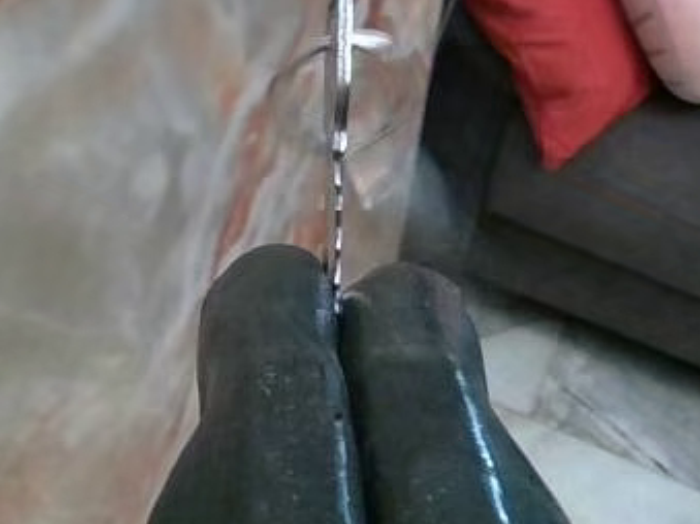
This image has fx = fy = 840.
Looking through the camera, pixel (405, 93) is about 613mm away.
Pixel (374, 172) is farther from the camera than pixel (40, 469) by 287mm.
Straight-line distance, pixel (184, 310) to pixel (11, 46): 181mm.
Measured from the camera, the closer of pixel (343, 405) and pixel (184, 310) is pixel (343, 405).
